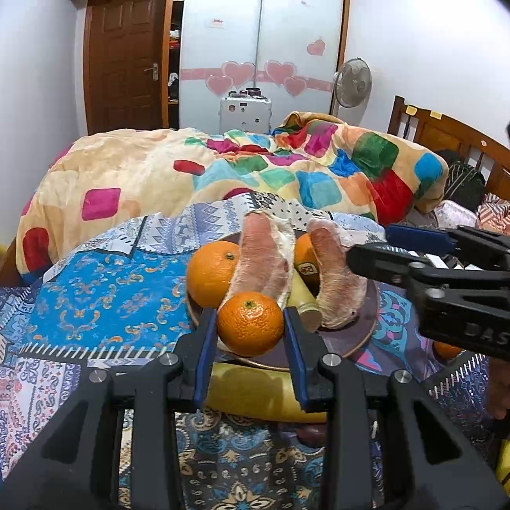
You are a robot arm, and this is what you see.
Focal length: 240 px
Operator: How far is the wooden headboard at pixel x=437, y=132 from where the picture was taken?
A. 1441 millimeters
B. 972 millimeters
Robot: B
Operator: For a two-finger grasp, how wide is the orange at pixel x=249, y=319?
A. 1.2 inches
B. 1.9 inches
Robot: A
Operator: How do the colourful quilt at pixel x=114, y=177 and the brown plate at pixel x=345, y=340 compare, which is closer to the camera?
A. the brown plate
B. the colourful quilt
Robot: A
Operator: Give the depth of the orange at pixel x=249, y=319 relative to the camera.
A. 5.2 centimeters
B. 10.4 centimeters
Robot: B
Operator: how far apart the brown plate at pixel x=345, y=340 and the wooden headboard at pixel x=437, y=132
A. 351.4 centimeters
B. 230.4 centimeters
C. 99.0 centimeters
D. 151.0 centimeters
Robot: D
